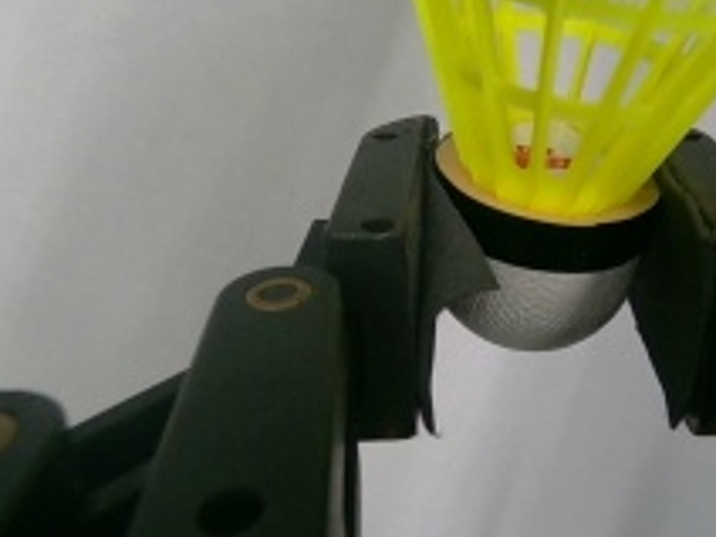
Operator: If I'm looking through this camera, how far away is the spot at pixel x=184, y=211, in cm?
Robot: It's 18.7 centimetres away.
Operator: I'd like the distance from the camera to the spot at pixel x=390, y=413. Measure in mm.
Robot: 90 millimetres or so.
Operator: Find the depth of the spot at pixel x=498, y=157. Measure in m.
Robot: I'd estimate 0.090 metres.
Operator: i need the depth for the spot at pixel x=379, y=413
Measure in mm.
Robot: Depth: 90 millimetres.
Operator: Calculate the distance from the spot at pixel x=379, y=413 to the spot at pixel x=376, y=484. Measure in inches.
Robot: Approximately 4.4 inches.
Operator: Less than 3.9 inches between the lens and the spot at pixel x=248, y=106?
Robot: nope
